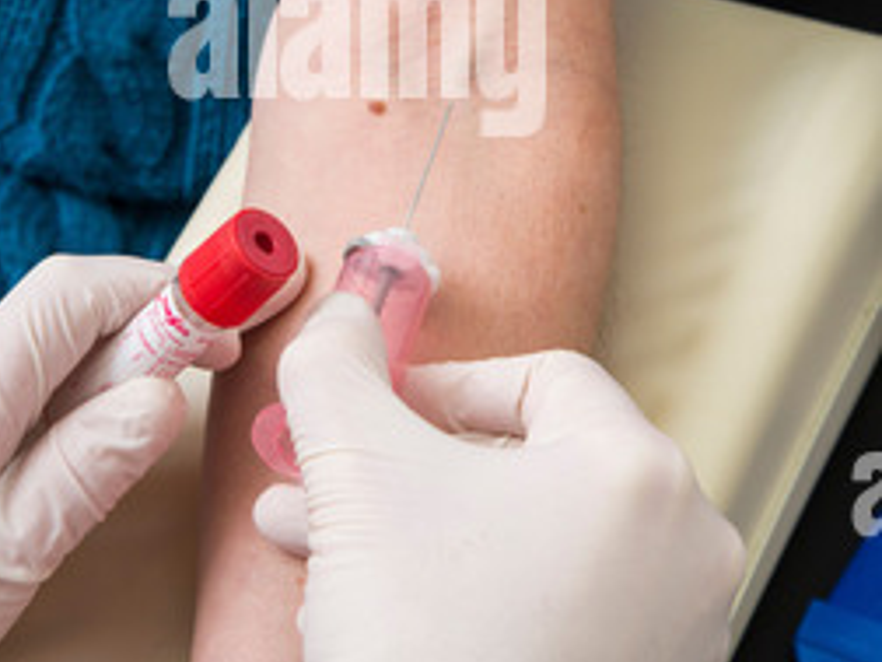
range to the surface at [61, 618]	58.3 centimetres
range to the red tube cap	54.7 centimetres
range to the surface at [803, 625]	60.4 centimetres
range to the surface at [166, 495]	60.1 centimetres
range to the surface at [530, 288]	58.7 centimetres
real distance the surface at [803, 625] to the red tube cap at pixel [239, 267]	16.7 centimetres
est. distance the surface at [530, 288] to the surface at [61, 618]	13.0 centimetres
